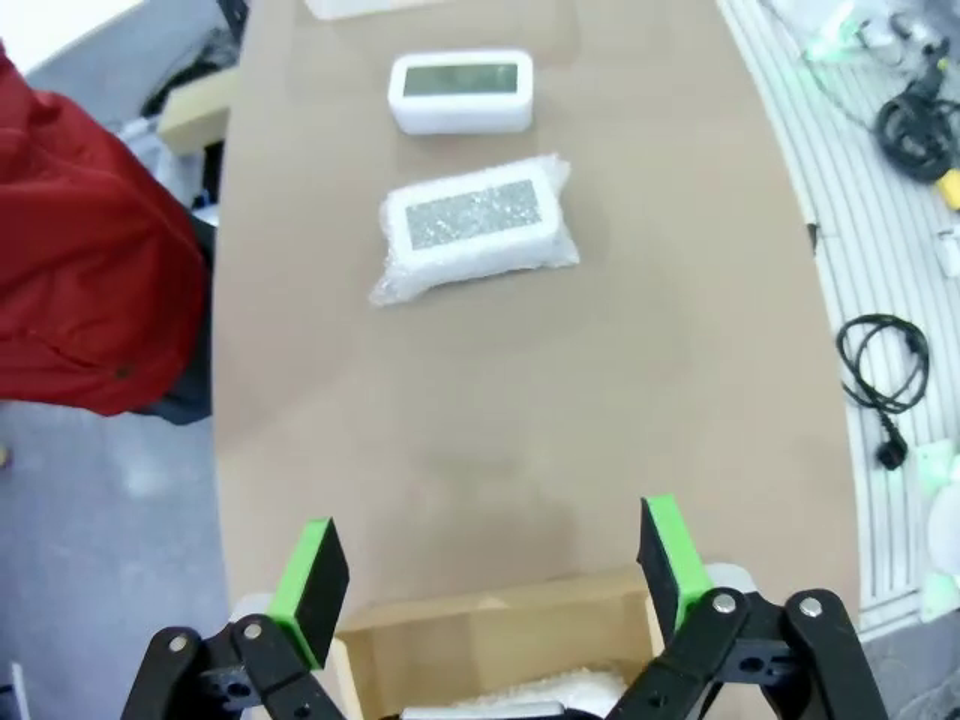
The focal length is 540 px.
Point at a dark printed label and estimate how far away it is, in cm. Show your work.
Pixel: (476, 227)
Edges: (408, 229), (536, 200)
Size in the image = √((536 − 408)² + (229 − 200)²) = 131 px
Actual size ≈ 10.7 cm
Depth = focal length × actual size / size in the image = 540 × 10.7 / 131 = 44.1 cm
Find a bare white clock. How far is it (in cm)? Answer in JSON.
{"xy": [461, 89], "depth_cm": 46.6}
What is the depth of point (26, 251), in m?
0.398
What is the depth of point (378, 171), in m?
0.508
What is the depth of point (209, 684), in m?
0.082
